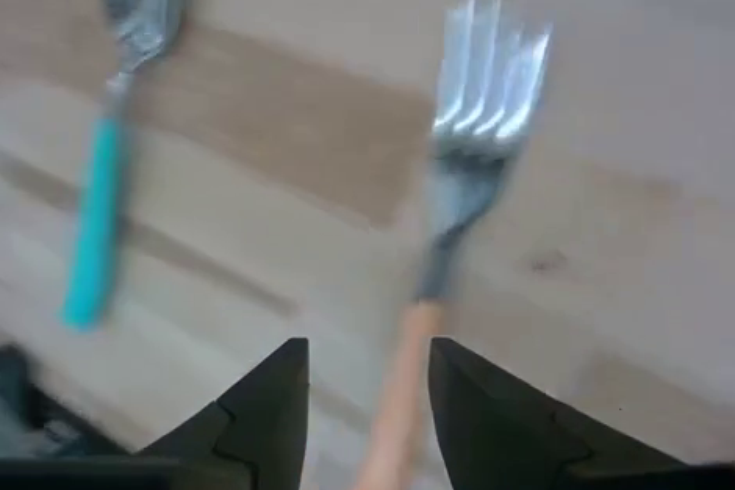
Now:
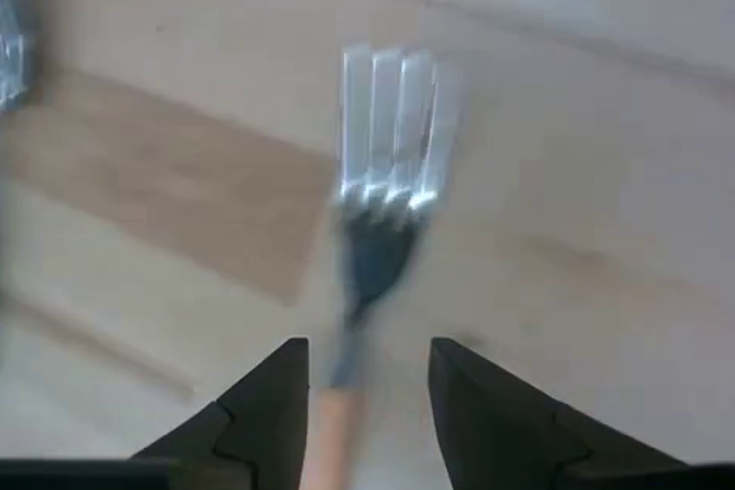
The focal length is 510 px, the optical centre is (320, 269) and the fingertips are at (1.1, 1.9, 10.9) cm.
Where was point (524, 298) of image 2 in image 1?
[599, 219]
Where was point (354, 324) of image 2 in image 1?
[443, 248]
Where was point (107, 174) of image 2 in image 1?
[231, 119]
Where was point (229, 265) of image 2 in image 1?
[333, 196]
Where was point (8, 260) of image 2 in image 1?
[140, 197]
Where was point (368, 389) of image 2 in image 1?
[455, 304]
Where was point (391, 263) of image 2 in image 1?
[481, 190]
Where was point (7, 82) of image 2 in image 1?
[152, 39]
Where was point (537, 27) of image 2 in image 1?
out of view
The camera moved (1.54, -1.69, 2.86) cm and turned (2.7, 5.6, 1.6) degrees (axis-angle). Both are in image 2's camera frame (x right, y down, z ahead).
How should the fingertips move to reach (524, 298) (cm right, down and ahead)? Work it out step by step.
Same point in image 1: (599, 219)
Lens distortion: small
With the camera's turn undone = (599, 219) rotated by (-2.7, -5.6, -1.6) degrees = (535, 238)
Parallax in y = 238 - 298 = -60 px
Pixels from centre = 238 - 269 = -31 px
Depth = (focal length * move down - pixels from centre * move ahead) / parallax = (510 * (-1.69) - (-31) * 2.86) / (-60) = (-861.9 - (-88.66)) / (-60) = -773.24 / (-60) = 12.9 cm
Right of the camera = (x - centre x) * depth / focal length = (524 - 320) * 12.9 / 510 = 5.2 cm
Down from the camera = (y - centre y) * depth / focal length = (298 - 269) * 12.9 / 510 = 0.7 cm
From the fingertips = (right, down, depth) - fingertips = (5.2, 0.7, 12.9) - (1.1, 1.9, 10.9) = (4.1, -1.2, 2.0) cm
If I closed now, would that point be between the fingertips? no
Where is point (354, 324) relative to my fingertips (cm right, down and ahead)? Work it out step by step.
Same point in image 1: (443, 248)
Lens distortion: small
With the camera's turn undone = (443, 248) rotated by (-2.7, -5.6, -1.6) degrees = (391, 270)
Parallax in y = 270 - 324 = -54 px
Pixels from centre = 270 - 269 = 1 px
Depth = (focal length * move down - pixels from centre * move ahead) / parallax = (510 * (-1.69) - 1 * 2.86) / (-54) = (-861.9 - 2.86) / (-54) = -864.76 / (-54) = 16.0 cm
Right of the camera = (x - centre x) * depth / focal length = (354 - 320) * 16.0 / 510 = 1.1 cm
Down from the camera = (y - centre y) * depth / focal length = (324 - 269) * 16.0 / 510 = 1.7 cm
From the fingertips = (right, down, depth) - fingertips = (1.1, 1.7, 16.0) - (1.1, 1.9, 10.9) = (0.0, -0.2, 5.1) cm
If I closed now, would that point be between the fingertips? no
